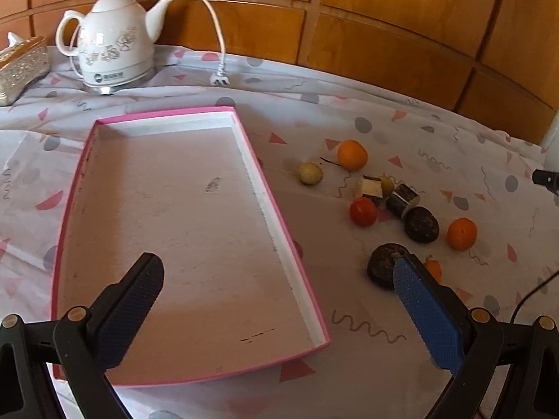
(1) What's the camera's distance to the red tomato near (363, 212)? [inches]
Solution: The camera is 10.6 inches from the red tomato near (363, 212).
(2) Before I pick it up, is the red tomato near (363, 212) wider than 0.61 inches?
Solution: Yes
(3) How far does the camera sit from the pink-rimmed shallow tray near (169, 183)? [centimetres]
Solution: That's 26.9 centimetres.
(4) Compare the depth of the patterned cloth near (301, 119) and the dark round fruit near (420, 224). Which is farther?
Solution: The patterned cloth is the farther one.
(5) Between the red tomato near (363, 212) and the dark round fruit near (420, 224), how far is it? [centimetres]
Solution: Somewhere around 7.1 centimetres.
